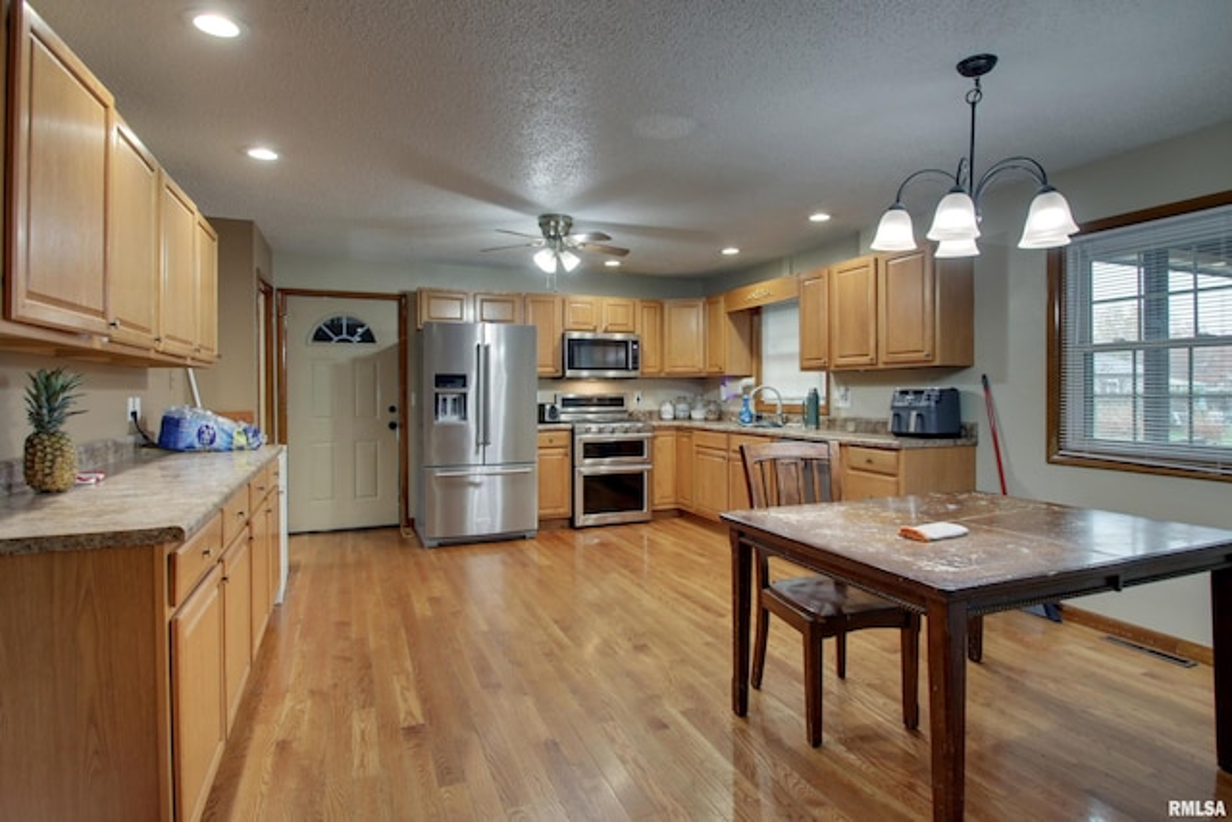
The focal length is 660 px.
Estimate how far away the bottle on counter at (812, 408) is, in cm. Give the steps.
Edge pixels: (813, 387), (813, 428)
True span ≈ 30.9 cm
Span in the image = 428 - 387 = 41 px
Depth = focal length × true span / span in the image = 660 × 30.9 / 41 = 497.4 cm
